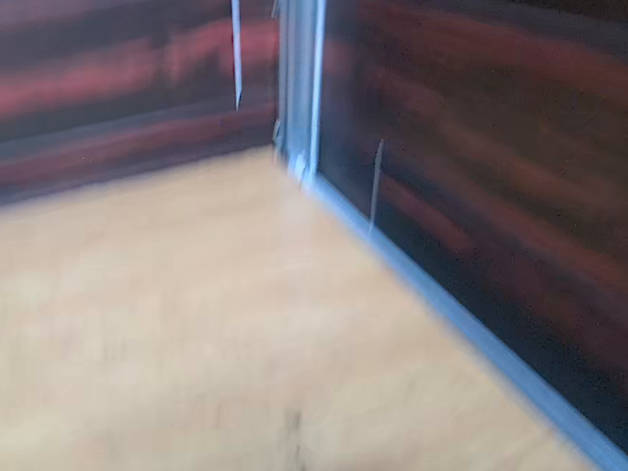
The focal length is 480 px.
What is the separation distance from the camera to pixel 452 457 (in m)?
0.234

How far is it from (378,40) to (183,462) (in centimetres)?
33.6

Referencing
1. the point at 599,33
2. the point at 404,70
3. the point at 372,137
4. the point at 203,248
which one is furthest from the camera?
the point at 372,137

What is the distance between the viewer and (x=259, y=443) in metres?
0.229

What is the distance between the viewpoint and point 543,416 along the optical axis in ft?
0.848

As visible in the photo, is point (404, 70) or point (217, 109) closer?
point (404, 70)

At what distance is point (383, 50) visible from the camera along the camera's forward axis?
412mm

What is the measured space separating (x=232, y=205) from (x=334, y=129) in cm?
14.6

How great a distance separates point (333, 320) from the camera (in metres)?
0.305

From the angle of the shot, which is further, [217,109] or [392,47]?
[217,109]

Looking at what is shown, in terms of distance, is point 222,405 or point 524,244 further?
point 524,244

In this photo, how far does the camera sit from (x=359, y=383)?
0.266m

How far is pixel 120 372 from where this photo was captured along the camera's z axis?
0.843ft

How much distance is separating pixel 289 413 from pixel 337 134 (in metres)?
0.311

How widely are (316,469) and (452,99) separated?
248 millimetres

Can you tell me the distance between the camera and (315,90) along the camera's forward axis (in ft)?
1.685

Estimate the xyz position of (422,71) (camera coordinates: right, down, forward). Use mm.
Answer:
(71, -107, 377)

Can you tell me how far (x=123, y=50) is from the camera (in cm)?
43.1

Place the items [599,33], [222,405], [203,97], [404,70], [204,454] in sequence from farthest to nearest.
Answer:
1. [203,97]
2. [404,70]
3. [599,33]
4. [222,405]
5. [204,454]

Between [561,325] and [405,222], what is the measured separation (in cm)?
14.3

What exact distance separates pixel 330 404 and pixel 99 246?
8.65 inches

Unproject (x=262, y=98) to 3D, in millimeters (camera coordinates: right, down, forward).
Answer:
(-60, -138, 532)

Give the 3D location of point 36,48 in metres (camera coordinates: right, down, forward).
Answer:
(-0.243, -0.155, 0.390)
